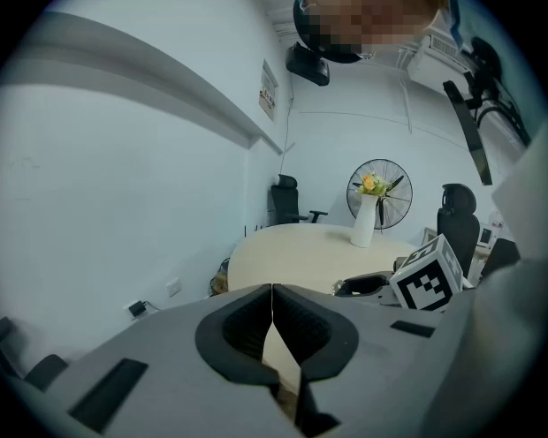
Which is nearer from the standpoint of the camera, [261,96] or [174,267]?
[174,267]

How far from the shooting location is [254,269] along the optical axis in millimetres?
353

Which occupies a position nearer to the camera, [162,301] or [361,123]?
[162,301]

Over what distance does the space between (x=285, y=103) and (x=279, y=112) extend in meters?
0.374

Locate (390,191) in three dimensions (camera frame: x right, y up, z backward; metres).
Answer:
(1.362, 0.323, -1.257)

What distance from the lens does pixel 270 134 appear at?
4.079 feet

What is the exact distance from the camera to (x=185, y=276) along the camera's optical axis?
74.5 cm

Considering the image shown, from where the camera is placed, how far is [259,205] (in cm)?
146.6

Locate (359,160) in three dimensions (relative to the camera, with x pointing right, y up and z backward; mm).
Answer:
(1187, 813, -1579)

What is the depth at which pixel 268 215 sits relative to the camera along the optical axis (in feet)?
5.794

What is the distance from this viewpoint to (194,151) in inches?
25.99

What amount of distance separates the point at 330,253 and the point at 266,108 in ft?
4.825

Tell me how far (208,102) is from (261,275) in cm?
99.5

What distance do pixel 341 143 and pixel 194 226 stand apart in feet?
6.609

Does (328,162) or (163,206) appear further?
(328,162)

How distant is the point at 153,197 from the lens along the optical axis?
0.494 metres

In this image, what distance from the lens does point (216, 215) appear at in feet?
3.175

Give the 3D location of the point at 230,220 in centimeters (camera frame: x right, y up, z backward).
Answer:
(-39.2, -1.2, -115.4)

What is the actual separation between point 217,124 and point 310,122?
149.1cm

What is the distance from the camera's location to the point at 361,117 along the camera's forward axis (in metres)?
1.423

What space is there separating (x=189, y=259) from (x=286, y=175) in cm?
164.9

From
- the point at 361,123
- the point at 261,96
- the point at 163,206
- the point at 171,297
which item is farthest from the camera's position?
the point at 361,123

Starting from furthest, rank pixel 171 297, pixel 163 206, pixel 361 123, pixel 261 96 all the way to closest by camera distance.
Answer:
pixel 361 123 > pixel 261 96 > pixel 171 297 > pixel 163 206
